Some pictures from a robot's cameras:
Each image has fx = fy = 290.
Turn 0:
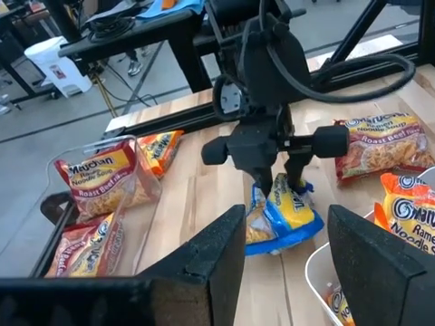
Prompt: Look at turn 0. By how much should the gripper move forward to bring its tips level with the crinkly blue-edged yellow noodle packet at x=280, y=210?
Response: About 190 mm, forward only.

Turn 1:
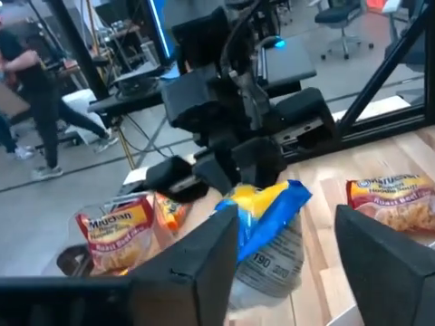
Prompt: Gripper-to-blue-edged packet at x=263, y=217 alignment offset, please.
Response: Move 9 mm to the left and 30 mm down.

